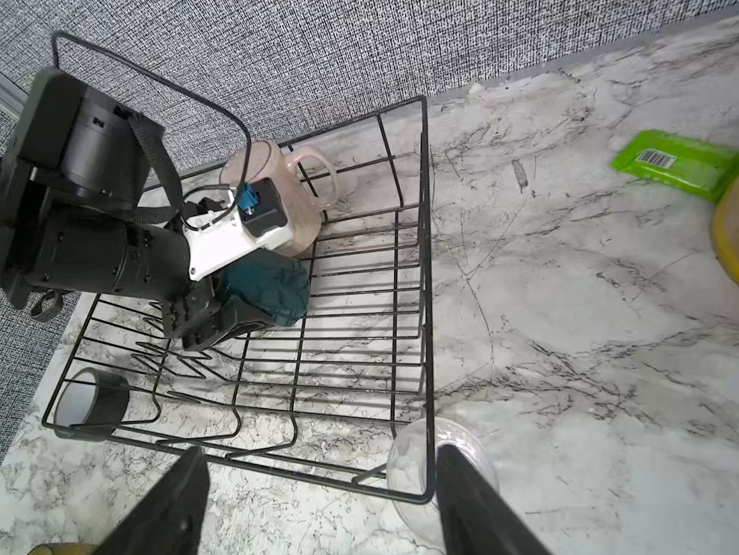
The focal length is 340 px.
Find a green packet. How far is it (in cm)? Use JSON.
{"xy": [695, 165], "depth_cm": 30.2}
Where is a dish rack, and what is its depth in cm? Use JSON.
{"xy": [293, 402], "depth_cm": 36.4}
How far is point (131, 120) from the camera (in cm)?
18.9
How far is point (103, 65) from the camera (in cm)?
60.4
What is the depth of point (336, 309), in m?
0.422
